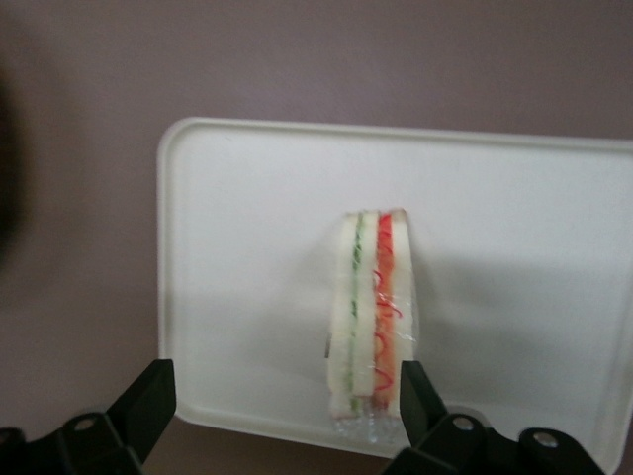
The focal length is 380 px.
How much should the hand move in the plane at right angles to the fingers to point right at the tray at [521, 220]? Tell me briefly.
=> 16 cm right and 5 cm up in the gripper's frame.
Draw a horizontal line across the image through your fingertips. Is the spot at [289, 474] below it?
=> Yes.
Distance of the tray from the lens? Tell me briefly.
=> Somewhere near 27 cm.
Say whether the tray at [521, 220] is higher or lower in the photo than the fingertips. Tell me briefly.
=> In the photo, the tray at [521, 220] appears higher than the fingertips.
